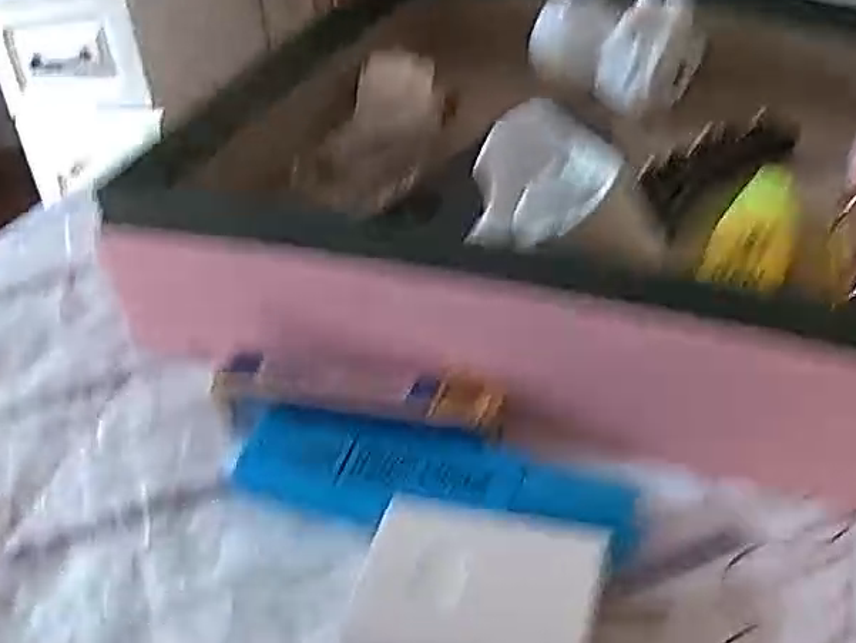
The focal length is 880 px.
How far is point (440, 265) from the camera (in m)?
0.205
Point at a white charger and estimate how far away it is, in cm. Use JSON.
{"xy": [476, 608], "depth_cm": 17.5}
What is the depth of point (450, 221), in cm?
27.5
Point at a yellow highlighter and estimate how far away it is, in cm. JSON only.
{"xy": [754, 241], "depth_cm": 26.4}
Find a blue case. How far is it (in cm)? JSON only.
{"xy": [333, 466], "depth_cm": 21.3}
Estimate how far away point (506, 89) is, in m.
0.376
